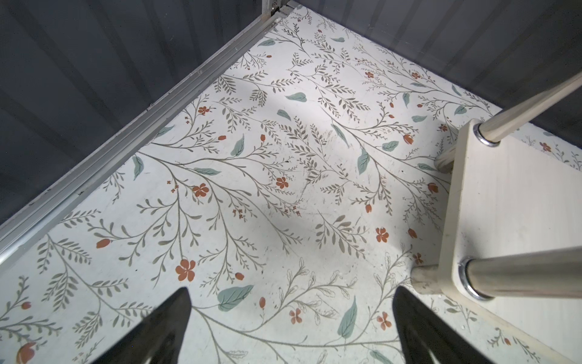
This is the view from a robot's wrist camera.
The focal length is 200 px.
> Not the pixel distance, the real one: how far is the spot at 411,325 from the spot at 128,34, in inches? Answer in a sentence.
The spot at 128,34 lies at a distance from the spot at 411,325 of about 14.4in.
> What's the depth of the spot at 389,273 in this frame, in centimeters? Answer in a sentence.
The depth of the spot at 389,273 is 21.8cm.
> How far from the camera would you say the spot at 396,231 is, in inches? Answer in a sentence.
The distance from the camera to the spot at 396,231 is 9.4in.
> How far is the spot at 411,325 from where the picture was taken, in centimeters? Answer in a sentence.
The camera sees the spot at 411,325 at a depth of 8.1cm.
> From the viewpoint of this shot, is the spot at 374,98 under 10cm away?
No.
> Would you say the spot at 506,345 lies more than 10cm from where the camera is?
Yes.
